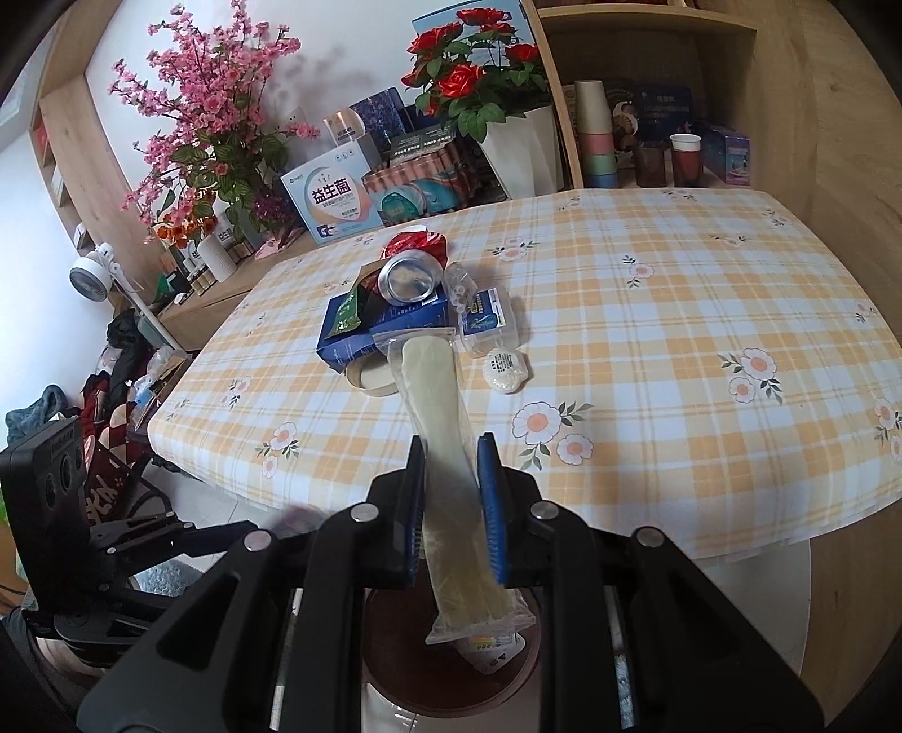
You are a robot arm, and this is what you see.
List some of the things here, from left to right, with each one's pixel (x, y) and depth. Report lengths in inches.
- pink artificial flower: [303, 130]; 31.6 in
- blue cardboard box: [328, 190]; 30.6 in
- blue cardboard box: [338, 351]; 14.1 in
- blue cardboard box: [384, 115]; 27.7 in
- silver metal can: [410, 277]; 13.4 in
- clear plastic container: [489, 323]; 12.9 in

